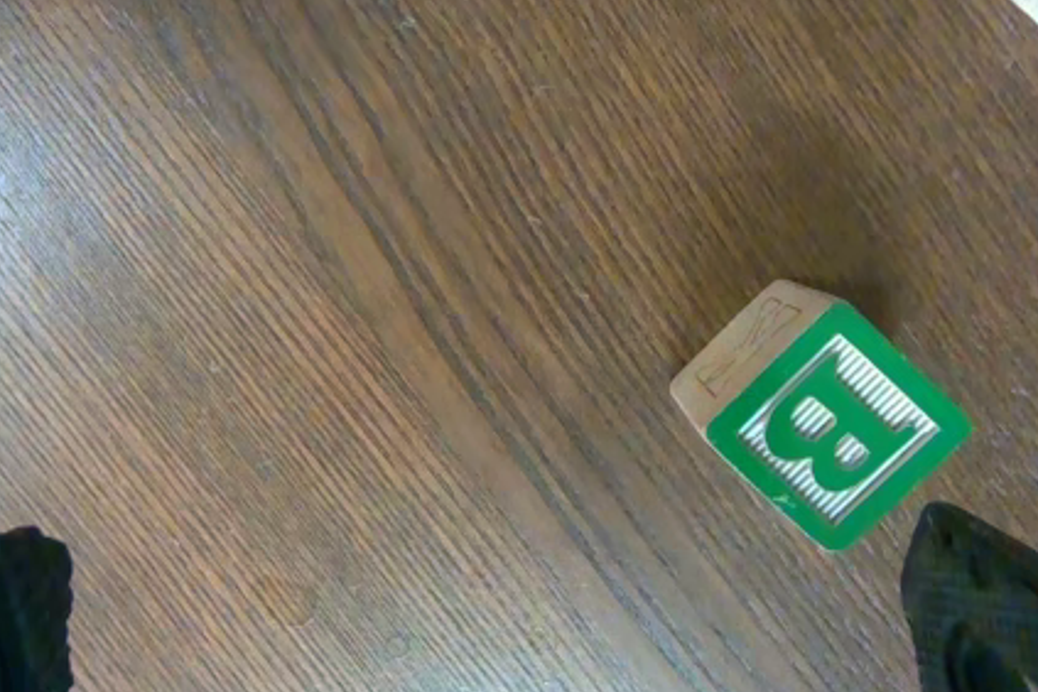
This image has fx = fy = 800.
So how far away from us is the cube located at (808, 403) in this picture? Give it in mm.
It's 122 millimetres away.

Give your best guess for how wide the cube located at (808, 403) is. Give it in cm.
I'd say 3.9 centimetres.

